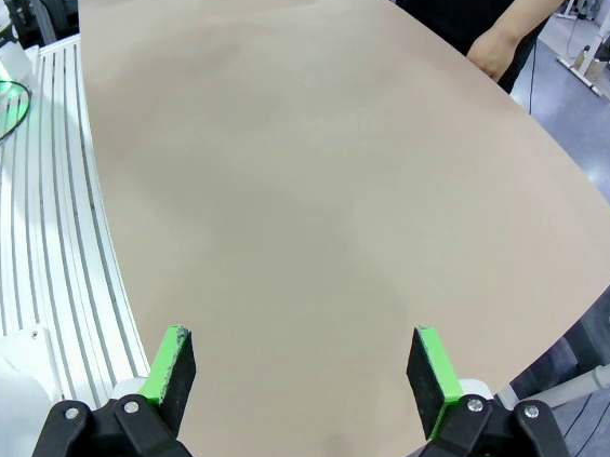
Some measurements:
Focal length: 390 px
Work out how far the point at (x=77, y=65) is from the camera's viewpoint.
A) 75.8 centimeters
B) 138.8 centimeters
A)
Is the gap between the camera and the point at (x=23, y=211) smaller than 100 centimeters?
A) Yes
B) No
A)
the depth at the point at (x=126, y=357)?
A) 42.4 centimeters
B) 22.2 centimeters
A)
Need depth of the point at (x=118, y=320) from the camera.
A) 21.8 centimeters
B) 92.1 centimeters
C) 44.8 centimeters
C)
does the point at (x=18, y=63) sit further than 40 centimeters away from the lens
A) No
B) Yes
B)
